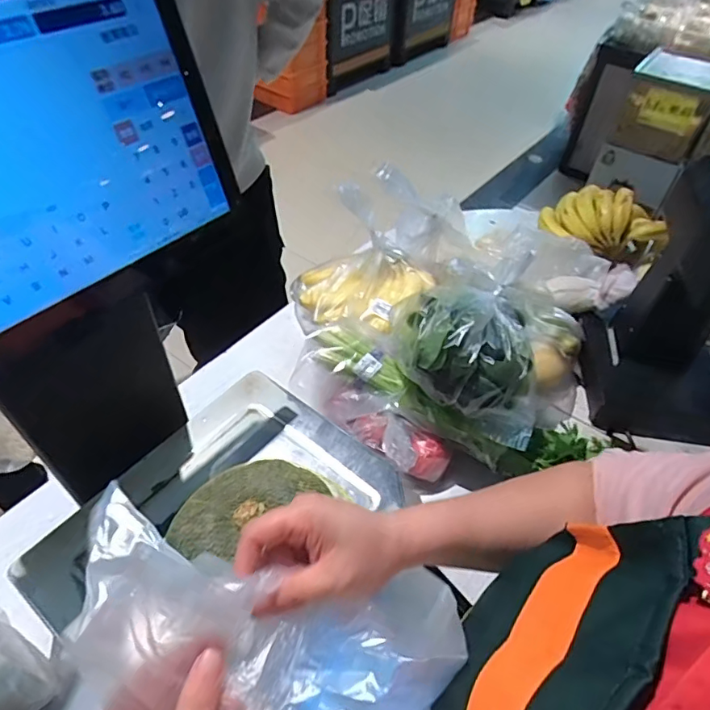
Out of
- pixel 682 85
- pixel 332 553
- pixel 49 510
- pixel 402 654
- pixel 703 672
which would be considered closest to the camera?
pixel 703 672

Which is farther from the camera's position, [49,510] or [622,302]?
[622,302]

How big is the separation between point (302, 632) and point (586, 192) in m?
1.028

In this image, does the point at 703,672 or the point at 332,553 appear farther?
the point at 332,553

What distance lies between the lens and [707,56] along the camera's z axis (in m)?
1.811

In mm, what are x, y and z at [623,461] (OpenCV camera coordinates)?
(220, 87, 416)

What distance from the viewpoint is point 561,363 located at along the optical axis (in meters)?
0.849

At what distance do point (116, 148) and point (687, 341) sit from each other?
2.524ft

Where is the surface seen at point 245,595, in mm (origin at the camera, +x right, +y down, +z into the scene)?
(-62, 137, 290)

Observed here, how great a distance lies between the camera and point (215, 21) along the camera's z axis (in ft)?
3.052

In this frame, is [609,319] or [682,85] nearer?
[609,319]

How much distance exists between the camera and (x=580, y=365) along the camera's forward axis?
892 mm

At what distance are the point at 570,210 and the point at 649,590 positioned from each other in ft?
3.115

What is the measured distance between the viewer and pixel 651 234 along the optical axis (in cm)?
99.4

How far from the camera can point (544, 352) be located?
832mm

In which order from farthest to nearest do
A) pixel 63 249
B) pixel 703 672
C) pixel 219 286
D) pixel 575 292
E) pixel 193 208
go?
pixel 219 286 > pixel 575 292 > pixel 193 208 > pixel 63 249 > pixel 703 672

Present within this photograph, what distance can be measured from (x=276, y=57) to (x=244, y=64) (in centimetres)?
8.8

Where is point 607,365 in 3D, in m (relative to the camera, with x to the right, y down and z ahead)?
(0.428, 0.017, 0.862)

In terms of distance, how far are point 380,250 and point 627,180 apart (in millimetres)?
1901

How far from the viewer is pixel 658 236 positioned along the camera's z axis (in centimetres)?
100.4

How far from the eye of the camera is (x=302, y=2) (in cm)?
103.0

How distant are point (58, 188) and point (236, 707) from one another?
37.3 centimetres

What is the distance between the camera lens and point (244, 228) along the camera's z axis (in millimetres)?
1305
